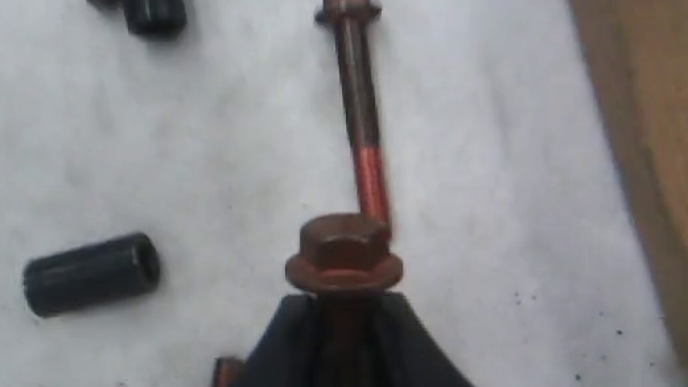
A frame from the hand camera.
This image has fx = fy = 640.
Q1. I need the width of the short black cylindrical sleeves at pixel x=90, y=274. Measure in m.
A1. about 0.018 metres

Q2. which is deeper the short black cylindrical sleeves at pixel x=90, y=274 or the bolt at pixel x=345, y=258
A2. the short black cylindrical sleeves

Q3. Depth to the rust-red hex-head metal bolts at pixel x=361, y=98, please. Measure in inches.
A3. about 7.5 inches

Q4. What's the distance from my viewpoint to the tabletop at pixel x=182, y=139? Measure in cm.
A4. about 20.5 centimetres

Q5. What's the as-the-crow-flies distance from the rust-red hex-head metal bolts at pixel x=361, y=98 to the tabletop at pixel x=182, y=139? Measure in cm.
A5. about 5.9 centimetres

